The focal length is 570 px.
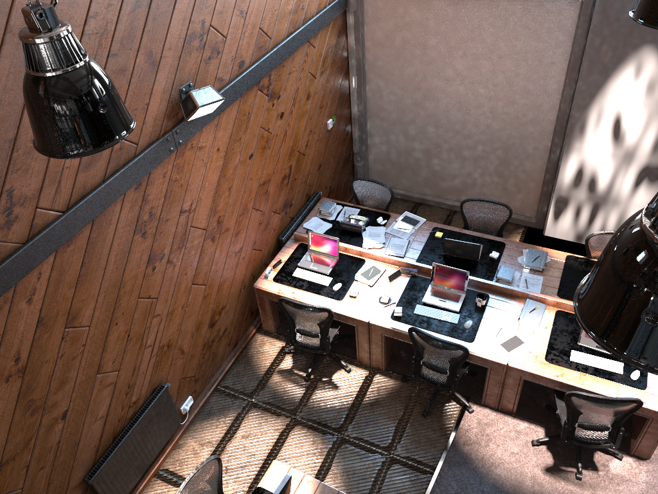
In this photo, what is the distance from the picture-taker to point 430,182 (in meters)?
8.09

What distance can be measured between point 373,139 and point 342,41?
1.50m

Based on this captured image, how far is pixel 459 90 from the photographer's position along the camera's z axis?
7.02m

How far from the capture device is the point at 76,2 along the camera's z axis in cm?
350

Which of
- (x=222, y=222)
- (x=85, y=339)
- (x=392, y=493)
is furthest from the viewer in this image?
(x=222, y=222)

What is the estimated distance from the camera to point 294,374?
244 inches

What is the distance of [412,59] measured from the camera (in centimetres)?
704

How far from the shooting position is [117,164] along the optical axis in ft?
13.6

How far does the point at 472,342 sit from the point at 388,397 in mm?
1101

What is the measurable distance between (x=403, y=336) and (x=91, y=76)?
4017 mm

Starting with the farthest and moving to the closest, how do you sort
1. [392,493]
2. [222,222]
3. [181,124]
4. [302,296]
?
[302,296] → [222,222] → [392,493] → [181,124]

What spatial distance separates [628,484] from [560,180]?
134 inches

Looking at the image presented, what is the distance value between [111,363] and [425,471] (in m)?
2.96

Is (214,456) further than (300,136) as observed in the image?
No

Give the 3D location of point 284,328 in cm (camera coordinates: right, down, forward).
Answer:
(-52, 96, 670)

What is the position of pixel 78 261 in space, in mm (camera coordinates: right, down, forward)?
(-1767, 102, 4014)

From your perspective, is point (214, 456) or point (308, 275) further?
point (308, 275)

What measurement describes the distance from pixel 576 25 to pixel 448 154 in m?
2.22

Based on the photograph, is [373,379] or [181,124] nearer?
[181,124]

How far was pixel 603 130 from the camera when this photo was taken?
623cm

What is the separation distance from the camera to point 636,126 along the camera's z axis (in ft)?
19.8

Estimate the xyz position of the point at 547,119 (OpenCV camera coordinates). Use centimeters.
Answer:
(260, -151, 677)

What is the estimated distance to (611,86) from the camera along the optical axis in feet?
19.4
